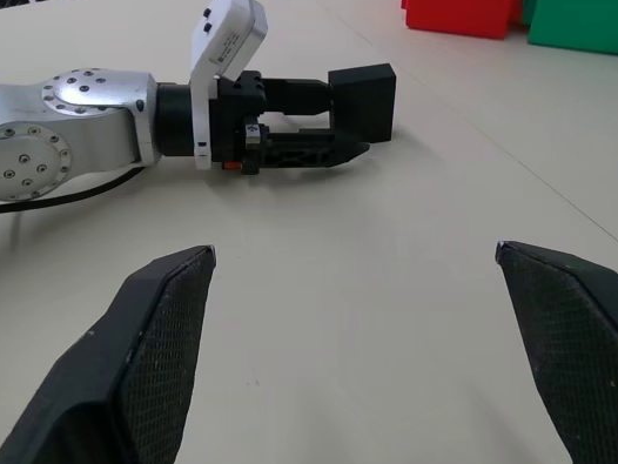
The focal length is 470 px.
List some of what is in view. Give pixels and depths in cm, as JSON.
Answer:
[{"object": "box", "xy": [363, 100], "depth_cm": 32.6}]

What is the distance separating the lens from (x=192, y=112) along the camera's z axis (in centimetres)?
28.2

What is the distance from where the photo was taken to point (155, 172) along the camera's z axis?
1.072 feet

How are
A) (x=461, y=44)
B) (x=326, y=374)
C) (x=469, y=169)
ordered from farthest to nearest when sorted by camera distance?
1. (x=461, y=44)
2. (x=469, y=169)
3. (x=326, y=374)

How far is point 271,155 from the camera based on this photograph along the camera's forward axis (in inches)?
12.06

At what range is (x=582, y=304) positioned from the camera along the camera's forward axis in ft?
0.24

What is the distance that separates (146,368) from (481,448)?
0.546ft

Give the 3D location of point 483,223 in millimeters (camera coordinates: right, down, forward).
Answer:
(106, -5, 280)

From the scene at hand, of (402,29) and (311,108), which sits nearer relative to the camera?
(311,108)

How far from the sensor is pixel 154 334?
6.8 cm

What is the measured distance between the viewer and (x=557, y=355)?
80mm

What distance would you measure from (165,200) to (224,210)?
0.04 metres

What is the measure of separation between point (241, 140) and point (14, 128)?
0.419ft

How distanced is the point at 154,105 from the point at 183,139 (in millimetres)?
28

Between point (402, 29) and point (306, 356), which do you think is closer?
point (306, 356)

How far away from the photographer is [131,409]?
0.06m

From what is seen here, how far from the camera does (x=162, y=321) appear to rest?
0.07 metres

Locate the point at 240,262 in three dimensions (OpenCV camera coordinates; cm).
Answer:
(-3.9, 1.7, 26.3)
